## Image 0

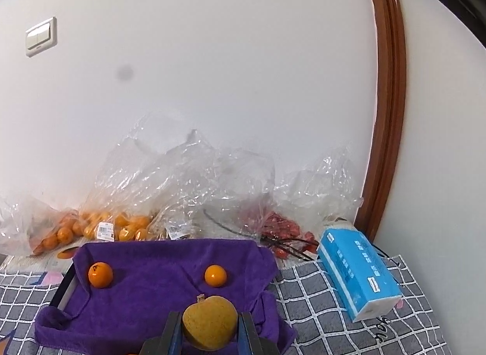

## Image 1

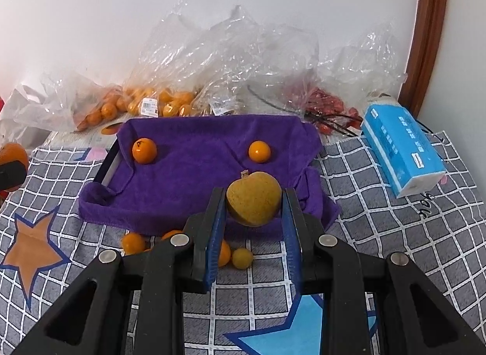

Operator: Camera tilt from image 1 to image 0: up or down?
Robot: up
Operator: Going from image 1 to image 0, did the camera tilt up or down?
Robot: up
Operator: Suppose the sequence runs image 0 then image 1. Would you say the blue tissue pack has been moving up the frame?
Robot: yes
